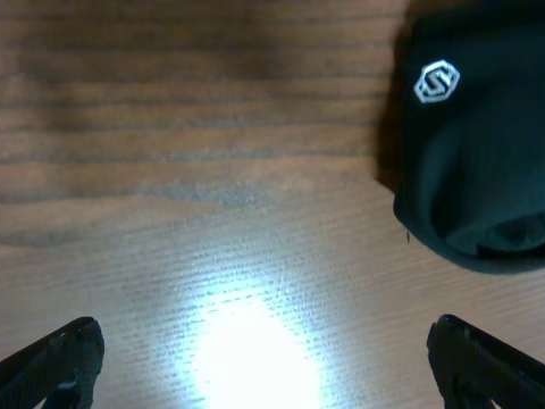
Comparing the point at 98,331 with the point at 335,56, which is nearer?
the point at 98,331

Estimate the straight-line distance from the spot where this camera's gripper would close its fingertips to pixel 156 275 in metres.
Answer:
0.093

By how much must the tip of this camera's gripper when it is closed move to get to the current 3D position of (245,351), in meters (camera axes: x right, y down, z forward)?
(-0.012, 0.042, 0.095)

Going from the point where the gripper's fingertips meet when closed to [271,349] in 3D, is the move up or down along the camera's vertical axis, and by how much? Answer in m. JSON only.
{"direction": "down", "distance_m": 0.042}

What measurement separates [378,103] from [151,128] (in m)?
0.108

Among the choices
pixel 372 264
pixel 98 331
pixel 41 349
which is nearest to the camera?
pixel 41 349

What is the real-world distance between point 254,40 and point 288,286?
0.119 meters

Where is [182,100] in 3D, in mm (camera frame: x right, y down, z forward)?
(-39, -45, 160)

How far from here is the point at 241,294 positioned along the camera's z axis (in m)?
0.184

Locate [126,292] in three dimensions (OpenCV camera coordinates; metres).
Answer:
(-0.068, 0.041, 0.170)

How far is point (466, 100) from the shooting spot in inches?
6.28

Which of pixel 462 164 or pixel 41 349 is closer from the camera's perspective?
pixel 41 349

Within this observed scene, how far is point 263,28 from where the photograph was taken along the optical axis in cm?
16.2

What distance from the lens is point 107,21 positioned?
0.482 ft

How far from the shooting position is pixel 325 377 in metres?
0.205

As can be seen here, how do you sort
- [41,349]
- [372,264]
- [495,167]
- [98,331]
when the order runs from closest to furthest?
[41,349], [98,331], [495,167], [372,264]

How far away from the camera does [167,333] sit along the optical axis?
179 mm

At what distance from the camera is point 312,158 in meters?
0.179

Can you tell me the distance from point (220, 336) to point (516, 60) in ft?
0.599

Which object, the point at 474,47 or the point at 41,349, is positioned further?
the point at 474,47

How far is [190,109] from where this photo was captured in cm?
16.1

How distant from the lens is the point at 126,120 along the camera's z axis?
0.156 meters

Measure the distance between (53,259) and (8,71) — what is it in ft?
0.259

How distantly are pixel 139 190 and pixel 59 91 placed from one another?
0.166 ft

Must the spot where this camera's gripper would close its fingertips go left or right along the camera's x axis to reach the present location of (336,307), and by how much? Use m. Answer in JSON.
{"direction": "right", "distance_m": 0.037}

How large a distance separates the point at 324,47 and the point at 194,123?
69mm

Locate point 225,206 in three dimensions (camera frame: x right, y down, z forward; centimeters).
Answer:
(-2.2, 0.1, 17.3)
